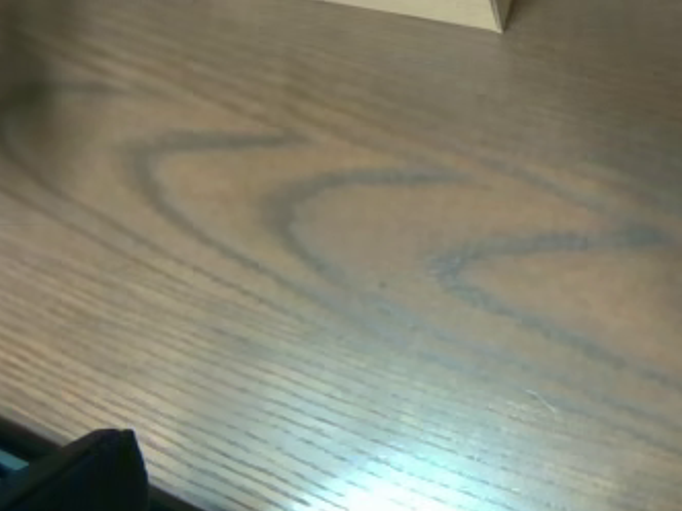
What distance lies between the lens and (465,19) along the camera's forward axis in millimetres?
342

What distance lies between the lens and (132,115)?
1.348 ft

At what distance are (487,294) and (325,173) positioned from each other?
0.360 ft

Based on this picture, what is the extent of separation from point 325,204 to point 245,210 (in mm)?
46

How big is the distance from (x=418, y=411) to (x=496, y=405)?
3.9 centimetres

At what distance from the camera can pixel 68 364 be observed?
401 mm

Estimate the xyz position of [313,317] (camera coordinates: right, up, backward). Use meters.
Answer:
(-0.013, -0.032, -0.356)

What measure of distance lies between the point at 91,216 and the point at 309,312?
0.481 feet

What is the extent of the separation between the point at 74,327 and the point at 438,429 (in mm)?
214

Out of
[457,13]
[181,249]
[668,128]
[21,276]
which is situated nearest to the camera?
[668,128]

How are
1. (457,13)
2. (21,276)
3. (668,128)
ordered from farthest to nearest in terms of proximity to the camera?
(21,276) > (457,13) > (668,128)

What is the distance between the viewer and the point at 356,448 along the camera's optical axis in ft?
1.112

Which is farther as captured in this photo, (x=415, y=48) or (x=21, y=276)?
(x=21, y=276)

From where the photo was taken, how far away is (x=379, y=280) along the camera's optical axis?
13.65 inches

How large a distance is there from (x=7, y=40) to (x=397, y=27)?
9.95 inches

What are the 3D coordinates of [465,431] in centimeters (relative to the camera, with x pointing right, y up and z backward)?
(6.1, -8.6, -32.2)

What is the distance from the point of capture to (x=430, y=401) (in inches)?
12.97

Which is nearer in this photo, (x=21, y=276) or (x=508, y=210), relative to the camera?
(x=508, y=210)

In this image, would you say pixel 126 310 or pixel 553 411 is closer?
pixel 553 411

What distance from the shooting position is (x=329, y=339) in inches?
13.83

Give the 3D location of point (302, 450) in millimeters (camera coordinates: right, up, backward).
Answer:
(-18, -98, -348)

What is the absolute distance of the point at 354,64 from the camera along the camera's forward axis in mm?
368

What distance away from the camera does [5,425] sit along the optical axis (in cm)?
40.9
